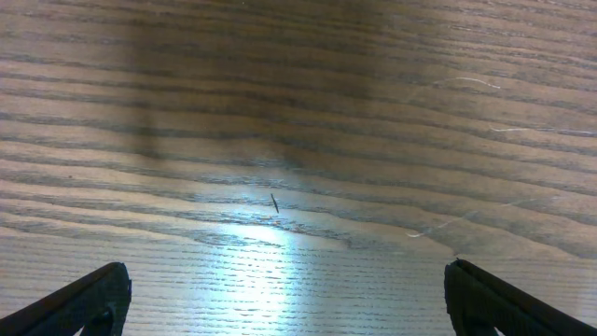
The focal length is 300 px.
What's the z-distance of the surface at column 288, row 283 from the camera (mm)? I'd say 164 mm.
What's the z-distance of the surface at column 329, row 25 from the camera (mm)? I'd say 141 mm.
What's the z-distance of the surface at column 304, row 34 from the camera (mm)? I'd say 141 mm.
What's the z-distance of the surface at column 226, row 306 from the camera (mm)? I'd say 163 mm.
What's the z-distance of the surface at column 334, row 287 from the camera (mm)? I'd say 167 mm.
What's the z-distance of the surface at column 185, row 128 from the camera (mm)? I'd say 144 mm.
